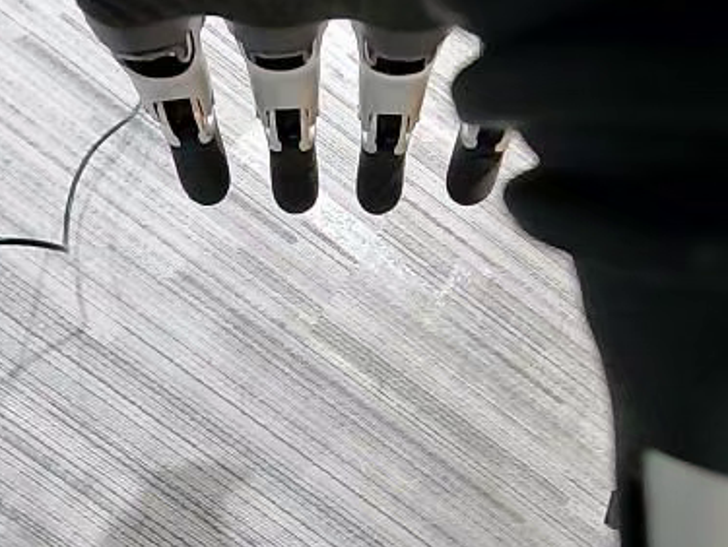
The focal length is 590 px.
Input: What's the z-distance of the floor at (332, 431) from the camera (cm)? Roughly is fine. Return JSON.
Output: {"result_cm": 64}
Input: So how far away from us is point (536, 167) in this picture (cm)? Roughly is fine. Return JSON.
Output: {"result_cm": 6}
Input: Say the depth of point (18, 350). Report lengths in cm. Roughly is fine. Return JSON.
Output: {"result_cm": 55}
Input: Estimate the distance from the camera to point (138, 61). Report lengths in cm. Roughly is fine. Return JSON.
Output: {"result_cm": 12}
Input: What's the camera's distance to point (451, 280) (cm)? Roughly is fine. Return JSON.
Output: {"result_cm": 82}
Input: Which object, point (299, 132) or point (365, 433), has more distance to the camera? Return JSON.
Output: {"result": "point (365, 433)"}
Input: So how far away from us is point (127, 297) in this picture (cm)? Roughly is fine. Return JSON.
Output: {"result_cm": 62}
Input: need distance point (365, 433) to the floor at (332, 431)
Report lengths in cm. Roughly is fine. Return JSON.
Output: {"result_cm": 4}
